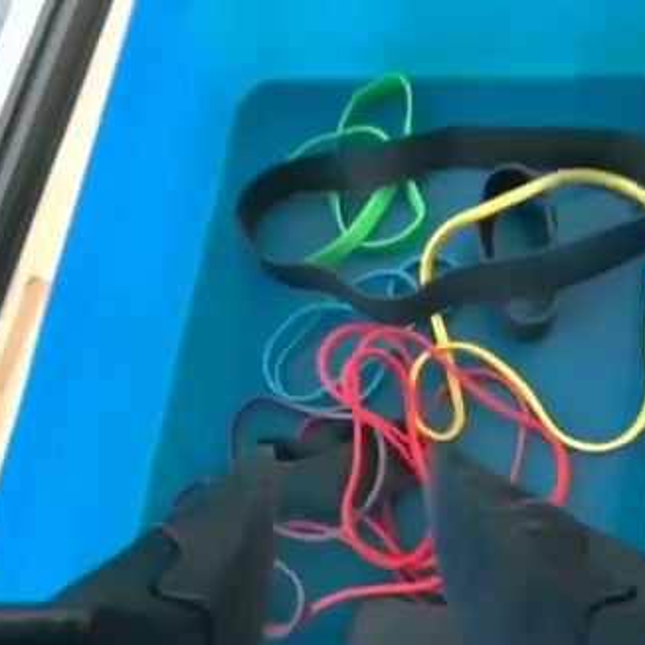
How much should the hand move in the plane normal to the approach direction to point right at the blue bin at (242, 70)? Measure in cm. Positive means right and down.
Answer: -3, -8
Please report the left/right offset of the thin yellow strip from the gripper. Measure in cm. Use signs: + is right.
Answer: 9
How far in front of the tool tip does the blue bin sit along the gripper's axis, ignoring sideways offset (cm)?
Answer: 19
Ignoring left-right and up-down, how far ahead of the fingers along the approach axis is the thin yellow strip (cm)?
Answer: 12
